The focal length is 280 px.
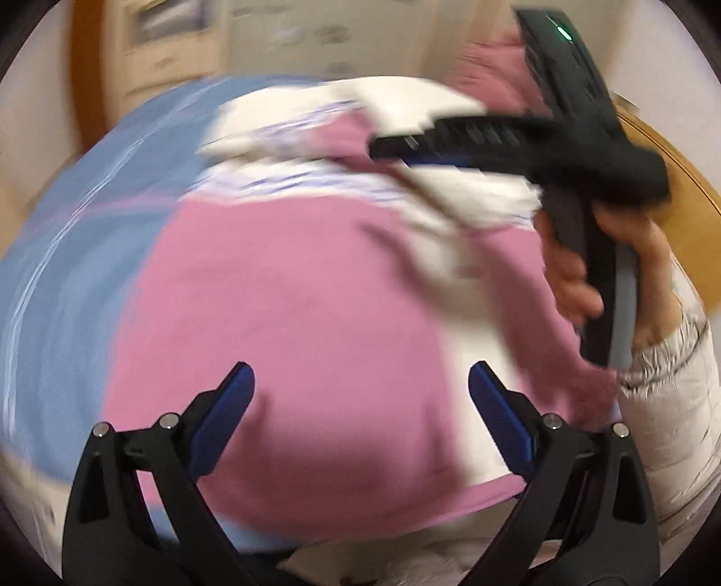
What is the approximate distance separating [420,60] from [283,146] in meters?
0.984

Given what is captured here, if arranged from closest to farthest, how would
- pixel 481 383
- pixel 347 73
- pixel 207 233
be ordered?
pixel 481 383, pixel 207 233, pixel 347 73

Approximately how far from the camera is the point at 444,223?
287 mm

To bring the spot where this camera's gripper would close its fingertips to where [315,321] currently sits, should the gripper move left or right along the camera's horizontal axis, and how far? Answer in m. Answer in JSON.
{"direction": "left", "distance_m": 0.030}

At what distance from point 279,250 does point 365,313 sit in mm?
84

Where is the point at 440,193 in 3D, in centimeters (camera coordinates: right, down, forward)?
(8.9, -10.7, 29.5)

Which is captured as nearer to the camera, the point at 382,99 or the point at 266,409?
the point at 266,409

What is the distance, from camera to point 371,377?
6.36 inches

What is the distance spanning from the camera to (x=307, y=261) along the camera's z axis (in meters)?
0.206

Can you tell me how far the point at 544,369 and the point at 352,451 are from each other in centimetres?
17.6

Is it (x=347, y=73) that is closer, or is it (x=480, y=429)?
(x=480, y=429)

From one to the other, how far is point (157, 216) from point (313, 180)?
0.170 m

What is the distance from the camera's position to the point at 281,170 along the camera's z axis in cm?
27.8

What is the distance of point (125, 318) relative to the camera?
0.150m

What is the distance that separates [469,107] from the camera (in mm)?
360

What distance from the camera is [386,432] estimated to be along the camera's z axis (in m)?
0.147

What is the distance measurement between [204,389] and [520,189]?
0.434 metres

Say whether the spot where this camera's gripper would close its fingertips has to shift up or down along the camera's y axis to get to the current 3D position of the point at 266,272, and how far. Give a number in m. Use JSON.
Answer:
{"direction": "up", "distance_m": 0.045}

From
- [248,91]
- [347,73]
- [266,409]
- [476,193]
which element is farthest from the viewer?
[347,73]

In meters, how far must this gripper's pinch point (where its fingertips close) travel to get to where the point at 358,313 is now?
0.058

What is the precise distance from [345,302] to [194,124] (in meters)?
0.459

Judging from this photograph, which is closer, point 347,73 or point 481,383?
point 481,383

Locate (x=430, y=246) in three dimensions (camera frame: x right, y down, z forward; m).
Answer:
(0.065, -0.039, 0.255)

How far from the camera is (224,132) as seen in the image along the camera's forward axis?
28.4cm

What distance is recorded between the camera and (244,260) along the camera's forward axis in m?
0.198

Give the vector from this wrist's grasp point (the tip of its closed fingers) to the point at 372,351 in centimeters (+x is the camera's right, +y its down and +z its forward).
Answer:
(0.7, 0.5, 4.1)

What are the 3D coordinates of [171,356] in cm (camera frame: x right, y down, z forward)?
(-12.1, 4.4, 14.3)
